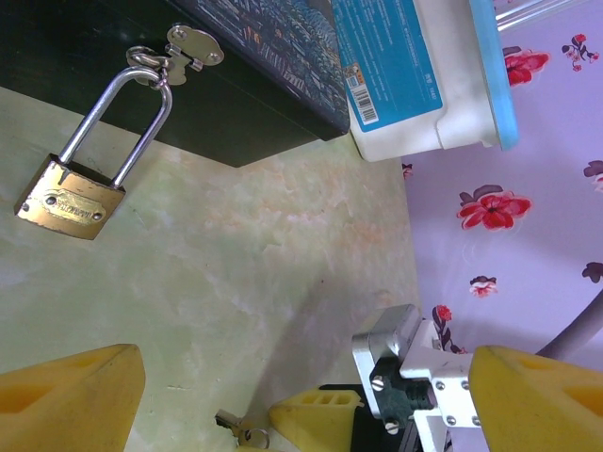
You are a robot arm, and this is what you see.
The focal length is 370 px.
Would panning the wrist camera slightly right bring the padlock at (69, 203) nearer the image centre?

no

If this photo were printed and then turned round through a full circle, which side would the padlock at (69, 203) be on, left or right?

left

